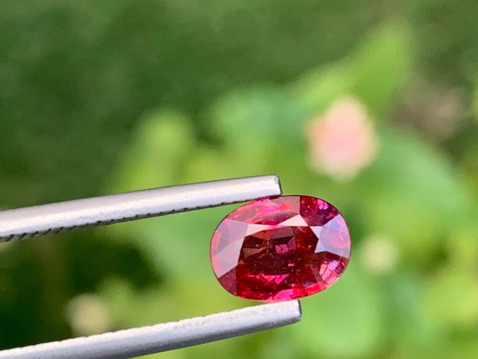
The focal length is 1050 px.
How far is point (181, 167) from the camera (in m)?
0.250
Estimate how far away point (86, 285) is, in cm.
28.9
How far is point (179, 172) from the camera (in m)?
0.249
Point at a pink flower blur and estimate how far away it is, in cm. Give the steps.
Location: (342, 139)
Edges: (331, 176), (354, 98)
Apparent size = sqrt((354 - 331)**2 + (176 - 98)**2) = 81 px
True size ~ 1.6 cm
Depth = focal length * true size / apparent size = 1050 * 1.6 / 81 = 20.7 cm
